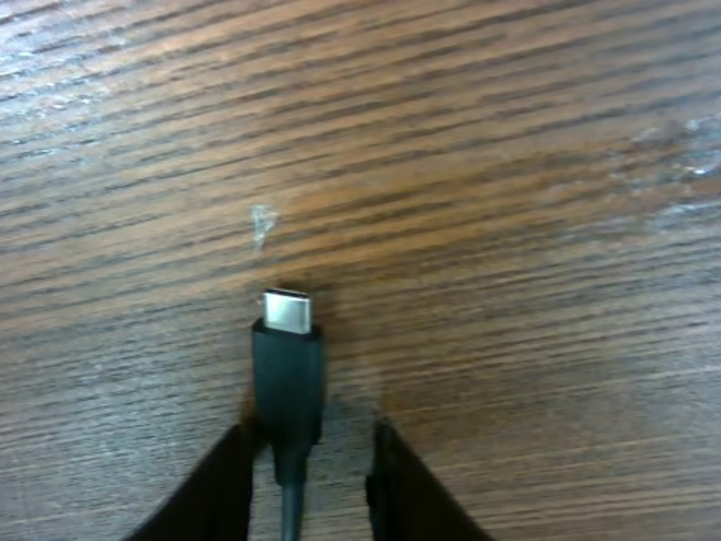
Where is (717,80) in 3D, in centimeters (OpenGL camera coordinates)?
(5.0, 2.7, -7.4)

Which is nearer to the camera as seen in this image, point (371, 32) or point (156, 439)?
point (371, 32)

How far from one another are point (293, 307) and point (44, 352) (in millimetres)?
51

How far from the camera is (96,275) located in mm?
82

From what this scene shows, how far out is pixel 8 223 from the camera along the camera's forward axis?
78 mm

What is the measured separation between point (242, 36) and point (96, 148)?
0.03m

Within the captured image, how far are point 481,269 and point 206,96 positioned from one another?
52 mm

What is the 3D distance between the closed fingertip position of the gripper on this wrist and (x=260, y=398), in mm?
16

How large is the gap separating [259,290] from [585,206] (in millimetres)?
55

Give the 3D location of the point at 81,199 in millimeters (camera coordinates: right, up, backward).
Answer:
(-46, 12, -77)

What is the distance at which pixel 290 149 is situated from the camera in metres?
0.07

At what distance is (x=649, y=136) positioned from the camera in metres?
0.08

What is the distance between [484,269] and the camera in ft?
0.27

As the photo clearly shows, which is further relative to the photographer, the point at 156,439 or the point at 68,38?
the point at 156,439

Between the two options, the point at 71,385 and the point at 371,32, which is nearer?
the point at 371,32

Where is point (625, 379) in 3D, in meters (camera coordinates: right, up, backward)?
(0.047, -0.020, -0.092)

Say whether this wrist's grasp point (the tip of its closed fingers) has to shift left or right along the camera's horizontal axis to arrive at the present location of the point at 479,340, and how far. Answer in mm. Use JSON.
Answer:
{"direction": "right", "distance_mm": 30}

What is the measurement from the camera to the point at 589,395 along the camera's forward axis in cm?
9.3

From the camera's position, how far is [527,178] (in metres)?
0.08

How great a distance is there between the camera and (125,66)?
7.0cm

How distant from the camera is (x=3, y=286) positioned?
0.270 feet

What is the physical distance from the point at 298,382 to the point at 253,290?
1.8 cm

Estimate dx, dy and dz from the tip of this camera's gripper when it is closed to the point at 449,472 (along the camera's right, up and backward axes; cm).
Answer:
(2.7, -0.6, -0.5)

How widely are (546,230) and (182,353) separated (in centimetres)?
6.7
